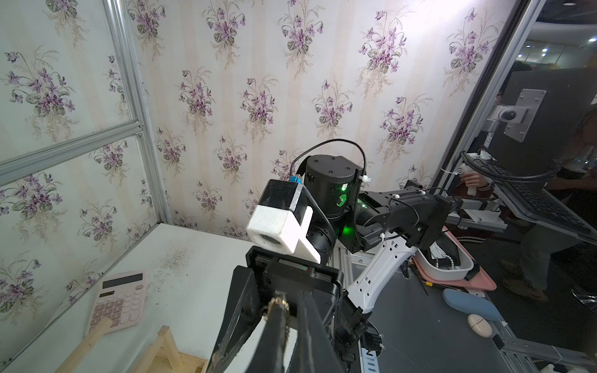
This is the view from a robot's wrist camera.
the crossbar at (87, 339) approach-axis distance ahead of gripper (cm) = 12.0
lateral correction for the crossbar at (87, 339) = left
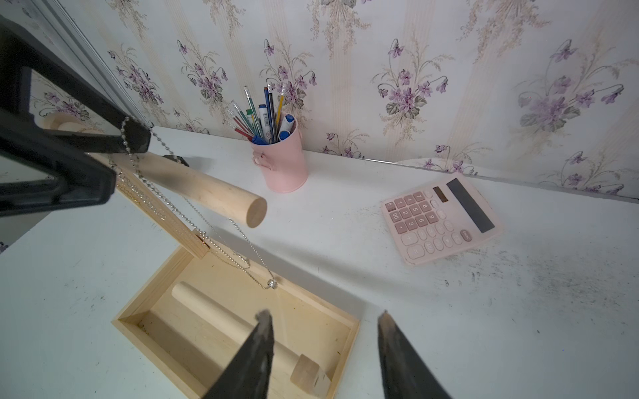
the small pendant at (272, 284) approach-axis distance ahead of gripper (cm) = 18.4
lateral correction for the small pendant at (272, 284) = left
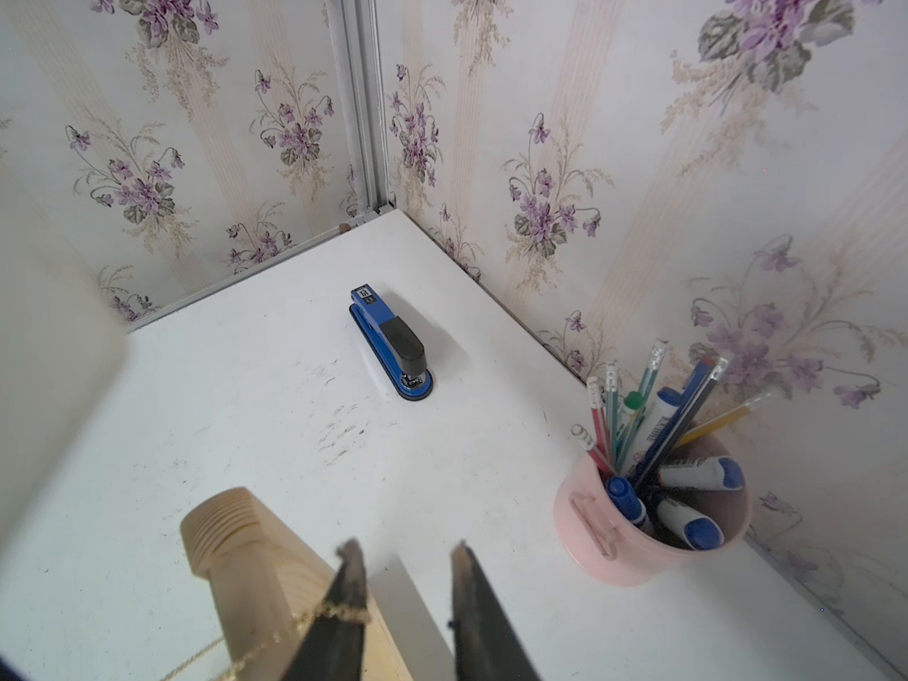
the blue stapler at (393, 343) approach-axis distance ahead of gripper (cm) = 30.5
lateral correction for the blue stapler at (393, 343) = left
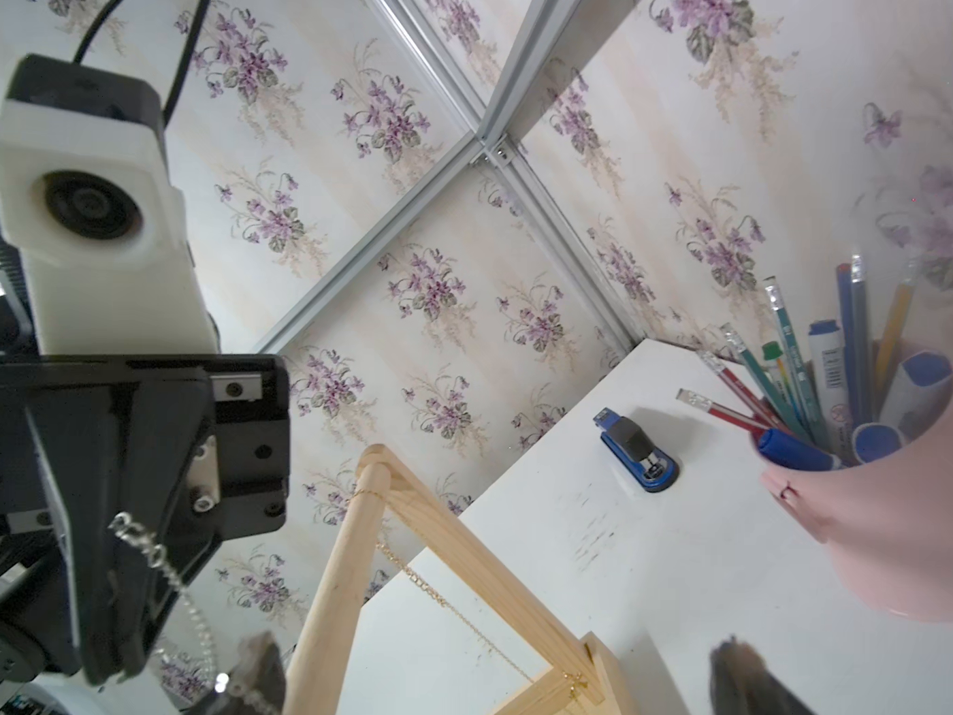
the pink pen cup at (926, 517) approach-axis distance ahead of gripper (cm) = 10.9
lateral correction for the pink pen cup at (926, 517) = right
